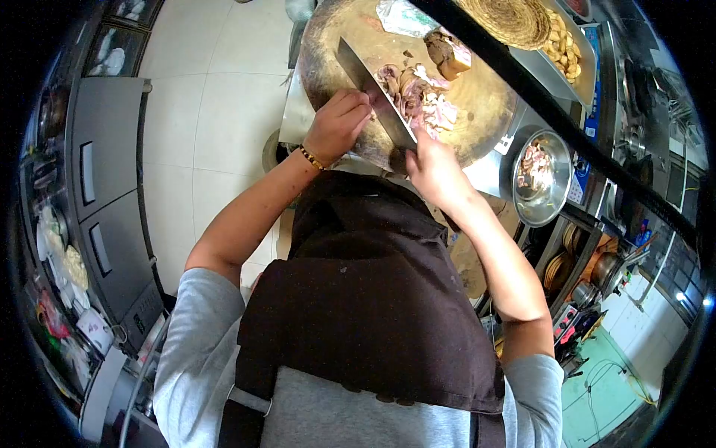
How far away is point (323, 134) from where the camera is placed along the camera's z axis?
0.976 ft

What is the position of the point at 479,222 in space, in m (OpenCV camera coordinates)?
(0.136, -0.005, 0.248)

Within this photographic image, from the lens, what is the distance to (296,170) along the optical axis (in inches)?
12.21

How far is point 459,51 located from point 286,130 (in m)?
0.36

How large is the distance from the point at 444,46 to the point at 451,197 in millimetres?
256

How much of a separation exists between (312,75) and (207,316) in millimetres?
359

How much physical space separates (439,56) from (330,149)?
9.56 inches

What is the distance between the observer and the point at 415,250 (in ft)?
0.87

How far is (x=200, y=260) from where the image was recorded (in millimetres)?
246

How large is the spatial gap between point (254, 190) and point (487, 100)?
1.424 ft

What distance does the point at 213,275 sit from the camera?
22.6cm

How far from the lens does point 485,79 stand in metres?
0.32

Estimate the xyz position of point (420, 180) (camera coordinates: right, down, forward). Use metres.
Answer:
(0.068, -0.056, 0.266)

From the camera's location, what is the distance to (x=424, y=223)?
0.34m

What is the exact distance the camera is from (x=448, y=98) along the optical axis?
33.8 cm

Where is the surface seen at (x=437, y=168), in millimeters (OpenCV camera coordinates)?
(85, -68, 250)

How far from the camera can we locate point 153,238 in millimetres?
1159
